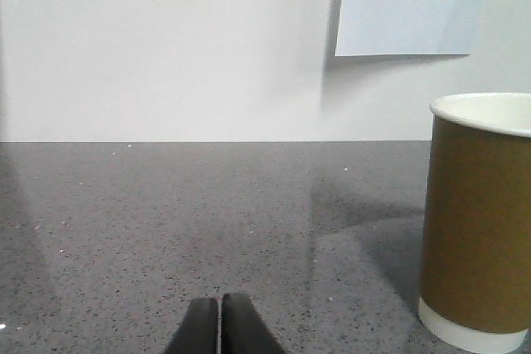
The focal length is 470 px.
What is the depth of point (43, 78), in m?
0.61
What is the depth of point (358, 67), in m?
0.61
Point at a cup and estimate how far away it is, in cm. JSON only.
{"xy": [475, 285], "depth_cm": 24.8}
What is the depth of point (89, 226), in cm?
38.4
